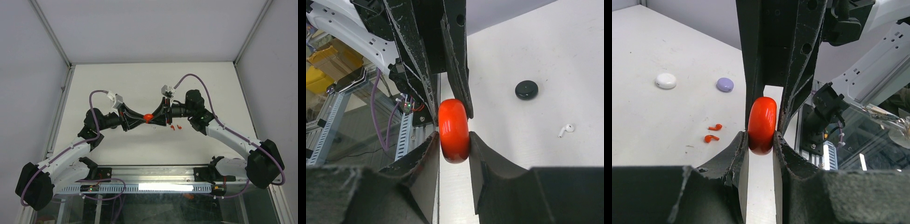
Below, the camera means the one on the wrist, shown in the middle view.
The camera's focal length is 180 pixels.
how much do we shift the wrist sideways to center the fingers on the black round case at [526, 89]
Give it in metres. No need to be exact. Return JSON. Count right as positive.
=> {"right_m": 0.16}
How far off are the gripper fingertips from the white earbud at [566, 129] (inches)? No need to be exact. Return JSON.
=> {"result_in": 11}
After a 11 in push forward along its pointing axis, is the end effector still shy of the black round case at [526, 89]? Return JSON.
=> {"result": false}
